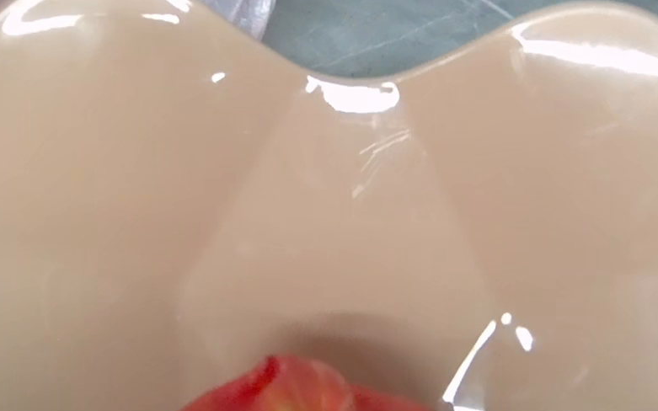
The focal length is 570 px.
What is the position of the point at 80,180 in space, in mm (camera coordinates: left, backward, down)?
(45, -102, -4)

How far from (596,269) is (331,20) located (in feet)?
0.380

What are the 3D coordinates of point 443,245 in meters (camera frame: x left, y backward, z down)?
(-0.023, -0.115, 0.007)

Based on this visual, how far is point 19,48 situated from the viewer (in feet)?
0.298

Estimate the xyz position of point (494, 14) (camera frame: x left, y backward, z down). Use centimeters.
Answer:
(-5.7, -19.7, -6.2)

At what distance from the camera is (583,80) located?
0.102m

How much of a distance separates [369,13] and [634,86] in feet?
0.353

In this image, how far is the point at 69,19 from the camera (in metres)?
0.092

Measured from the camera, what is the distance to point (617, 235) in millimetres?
108

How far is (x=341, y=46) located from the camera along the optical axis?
18.4cm

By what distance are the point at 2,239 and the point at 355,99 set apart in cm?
6.9

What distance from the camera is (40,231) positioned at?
10.3cm

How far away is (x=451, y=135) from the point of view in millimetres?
110

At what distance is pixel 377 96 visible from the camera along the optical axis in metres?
0.108

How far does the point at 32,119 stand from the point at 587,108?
0.320 ft

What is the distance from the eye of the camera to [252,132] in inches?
4.28

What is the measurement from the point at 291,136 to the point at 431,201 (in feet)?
0.099

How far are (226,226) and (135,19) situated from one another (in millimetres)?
40
